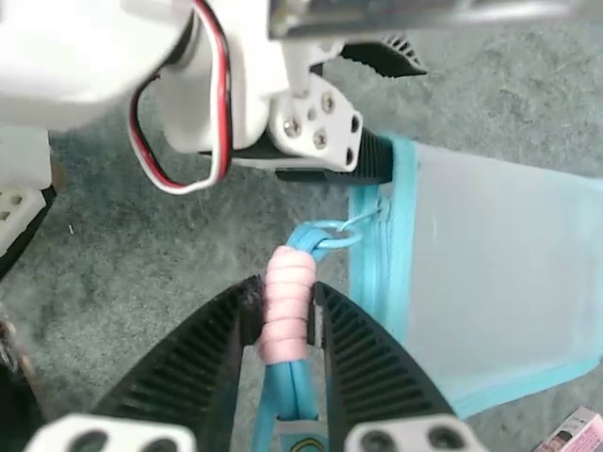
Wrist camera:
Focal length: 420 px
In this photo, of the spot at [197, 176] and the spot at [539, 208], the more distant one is the spot at [539, 208].
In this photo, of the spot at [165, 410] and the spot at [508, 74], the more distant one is the spot at [508, 74].
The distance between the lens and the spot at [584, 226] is 29.9 cm.
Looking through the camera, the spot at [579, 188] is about 30.1 cm away.
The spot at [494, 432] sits 27.2 cm from the camera.
